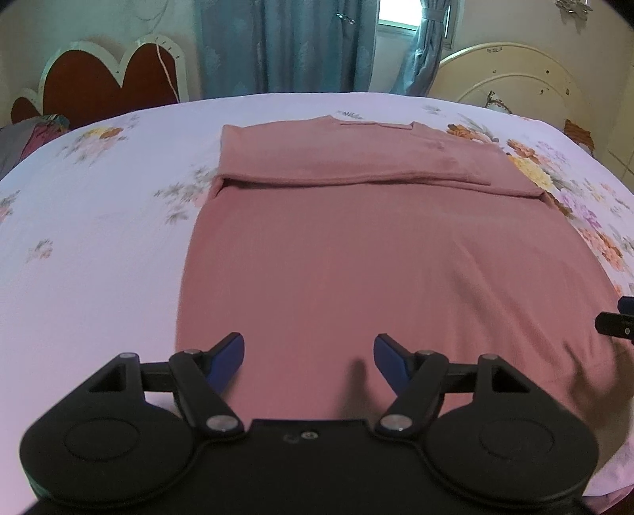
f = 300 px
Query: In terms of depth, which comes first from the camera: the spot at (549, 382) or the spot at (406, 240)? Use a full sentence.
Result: Looking at the spot at (549, 382) and the spot at (406, 240), what sits nearer the lens is the spot at (549, 382).
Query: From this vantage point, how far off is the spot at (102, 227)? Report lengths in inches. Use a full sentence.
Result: The distance between the camera and the spot at (102, 227) comes out to 10.9 inches.
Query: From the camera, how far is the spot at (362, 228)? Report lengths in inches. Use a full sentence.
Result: Relative to the camera, the spot at (362, 228) sits at a depth of 11.0 inches.
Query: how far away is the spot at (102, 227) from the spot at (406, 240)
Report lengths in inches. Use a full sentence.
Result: The spot at (102, 227) lies at a distance from the spot at (406, 240) of about 13.1 inches.
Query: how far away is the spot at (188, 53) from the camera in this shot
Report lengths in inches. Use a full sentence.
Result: The spot at (188, 53) appears at a camera distance of 44.9 inches.
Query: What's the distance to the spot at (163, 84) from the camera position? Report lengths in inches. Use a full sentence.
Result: The distance between the lens and the spot at (163, 84) is 47.6 inches.
